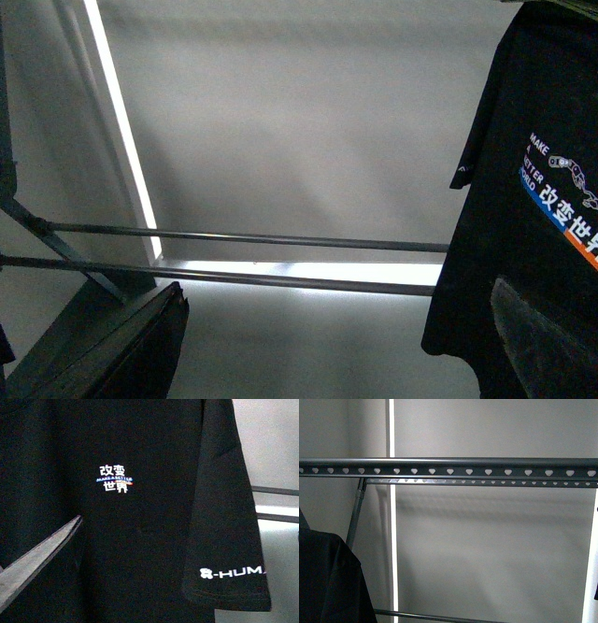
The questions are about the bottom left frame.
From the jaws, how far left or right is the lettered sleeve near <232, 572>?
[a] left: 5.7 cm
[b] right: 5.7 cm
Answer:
b
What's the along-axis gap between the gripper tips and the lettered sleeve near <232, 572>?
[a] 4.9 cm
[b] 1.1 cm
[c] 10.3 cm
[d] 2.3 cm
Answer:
c
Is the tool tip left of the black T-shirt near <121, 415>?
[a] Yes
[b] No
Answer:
b
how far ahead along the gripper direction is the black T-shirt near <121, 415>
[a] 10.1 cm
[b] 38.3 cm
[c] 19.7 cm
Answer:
c
